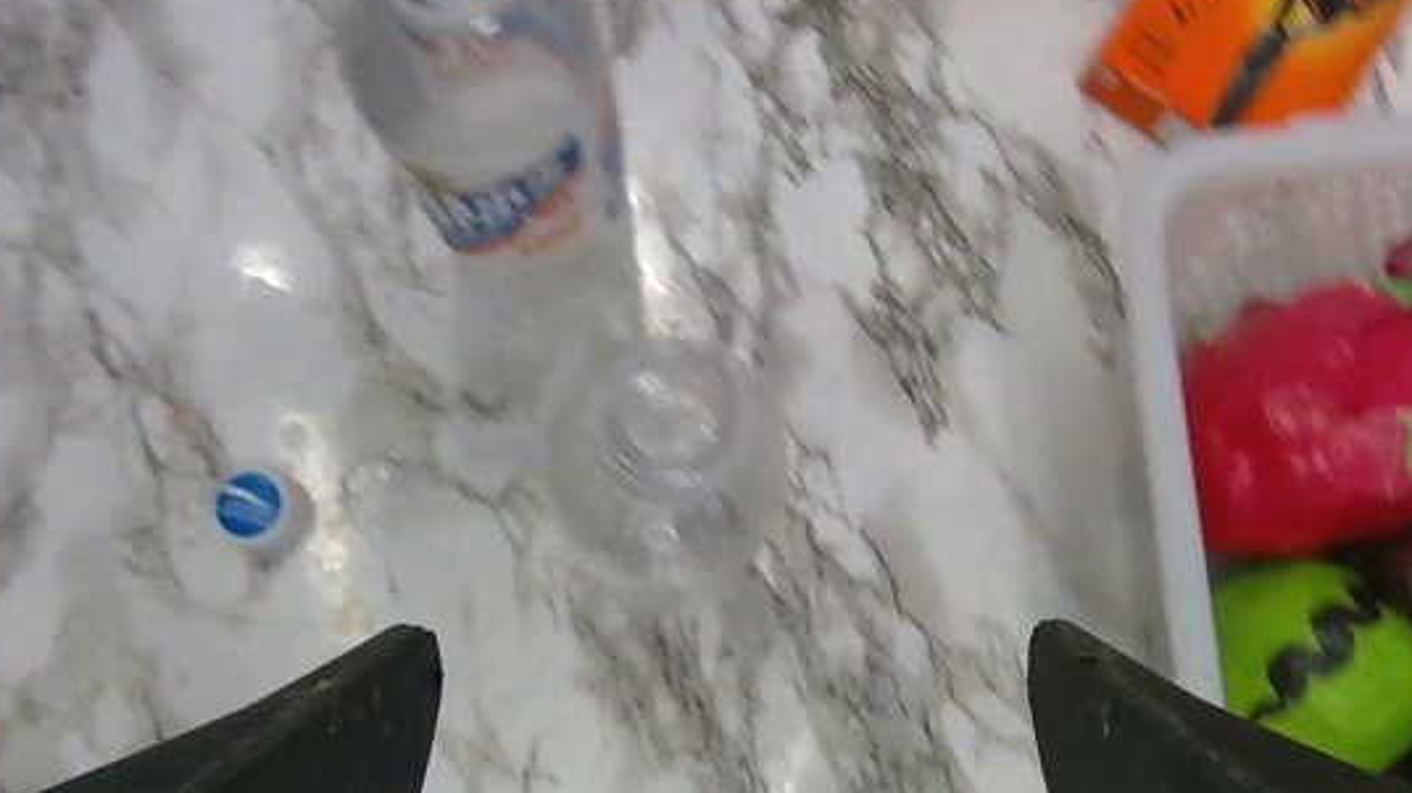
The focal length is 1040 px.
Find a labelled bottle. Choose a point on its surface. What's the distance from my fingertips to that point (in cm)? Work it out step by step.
Where the fingertips would meet: pixel (728, 651), depth ~ 14.9 cm
Labelled bottle: pixel (475, 59), depth ~ 24.8 cm
Forward = object depth - fingertip depth = 24.8 - 14.9 = 9.9 cm
Right of the fingertips ~ -6.5 cm
Down from the fingertips ~ -12.9 cm
Distance = sqrt(forward**2 + right**2 + down**2) = sqrt(9.9**2 + (-6.5)**2 + (-12.9)**2) = 17.5 cm
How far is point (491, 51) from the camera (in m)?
0.247
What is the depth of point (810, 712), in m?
0.401
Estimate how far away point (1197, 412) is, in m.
0.356
